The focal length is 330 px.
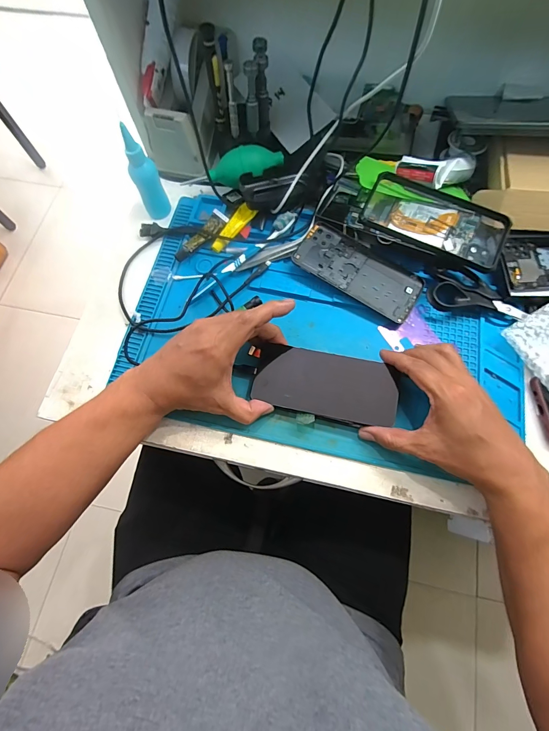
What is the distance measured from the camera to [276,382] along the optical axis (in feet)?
1.51

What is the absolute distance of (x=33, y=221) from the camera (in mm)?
1465

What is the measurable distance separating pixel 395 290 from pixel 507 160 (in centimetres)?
21.2

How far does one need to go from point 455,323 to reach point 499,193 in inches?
6.49

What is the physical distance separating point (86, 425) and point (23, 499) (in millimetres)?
80

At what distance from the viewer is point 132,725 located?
197 millimetres

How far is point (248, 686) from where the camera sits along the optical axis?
9.32 inches

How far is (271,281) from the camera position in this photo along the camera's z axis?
0.43 m

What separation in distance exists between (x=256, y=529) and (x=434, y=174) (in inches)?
21.57

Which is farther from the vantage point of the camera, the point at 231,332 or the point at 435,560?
the point at 435,560

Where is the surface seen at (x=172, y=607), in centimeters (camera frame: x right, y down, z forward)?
(-9.7, 23.0, 31.5)

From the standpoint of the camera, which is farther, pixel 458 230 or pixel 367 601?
pixel 367 601

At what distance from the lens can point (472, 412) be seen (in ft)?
0.98

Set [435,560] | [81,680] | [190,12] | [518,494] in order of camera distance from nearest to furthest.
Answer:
[81,680], [518,494], [190,12], [435,560]

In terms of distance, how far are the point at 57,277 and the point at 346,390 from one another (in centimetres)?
166.0

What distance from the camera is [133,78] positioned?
415 mm

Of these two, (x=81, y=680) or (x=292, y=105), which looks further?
(x=292, y=105)

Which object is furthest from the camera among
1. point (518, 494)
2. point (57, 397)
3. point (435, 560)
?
point (435, 560)

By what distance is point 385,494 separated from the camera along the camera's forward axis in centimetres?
35.8

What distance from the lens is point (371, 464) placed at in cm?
36.5

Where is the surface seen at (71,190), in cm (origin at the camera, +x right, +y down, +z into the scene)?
(-95.6, -82.1, 156.3)

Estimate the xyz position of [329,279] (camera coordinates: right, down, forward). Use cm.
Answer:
(7.0, -10.9, 42.0)

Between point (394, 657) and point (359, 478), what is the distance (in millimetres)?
292
